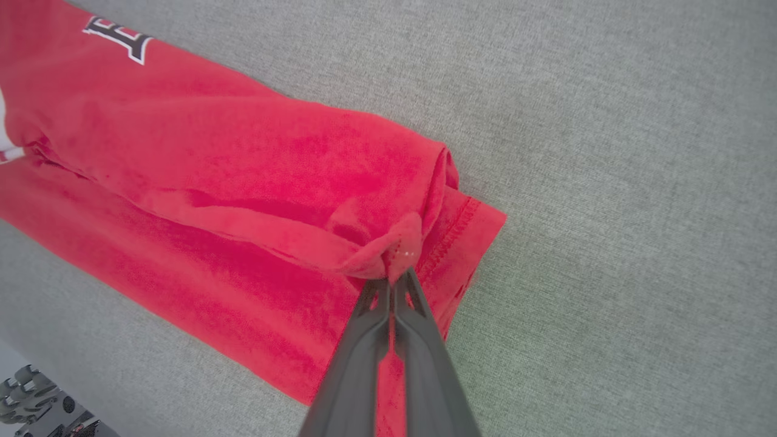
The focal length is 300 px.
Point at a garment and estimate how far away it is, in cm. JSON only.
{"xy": [235, 198], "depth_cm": 15.4}
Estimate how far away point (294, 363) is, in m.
0.146
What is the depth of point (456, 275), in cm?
12.7
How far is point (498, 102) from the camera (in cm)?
15.4
